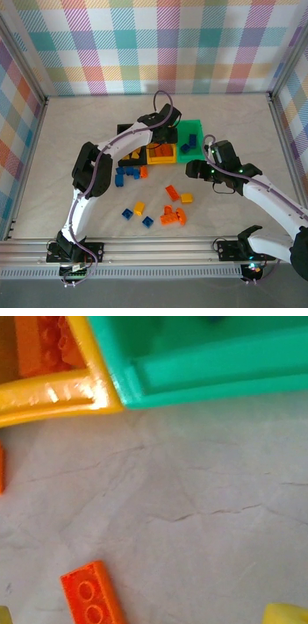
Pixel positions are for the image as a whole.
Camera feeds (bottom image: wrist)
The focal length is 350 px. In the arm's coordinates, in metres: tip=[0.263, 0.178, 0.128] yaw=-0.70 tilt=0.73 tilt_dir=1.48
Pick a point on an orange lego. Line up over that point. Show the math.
Orange lego: pixel (97, 614)
Going straight down, the gripper lands at: (229, 575)
Gap right in the image ≈ -0.085 m
Gap up in the image ≈ -0.028 m
Image right, in the arm's axes = (cos(yaw), sin(yaw)) = (cos(-0.70), sin(-0.70)) = (0.765, -0.644)
Image up, in the arm's axes = (-sin(yaw), cos(yaw)) = (0.644, 0.765)
Move = gap right · image right + gap up · image up = -0.085 · (0.765, -0.644) + (-0.028) · (0.644, 0.765) = (-0.083, 0.033) m
Target = tip + move = (0.263, 0.178) + (-0.083, 0.033) = (0.180, 0.211) m
Distance to move = √((-0.083)² + 0.033²) = 0.089 m
Already lined up (within 0.02 m)? 0.089 ≥ 0.02, so no
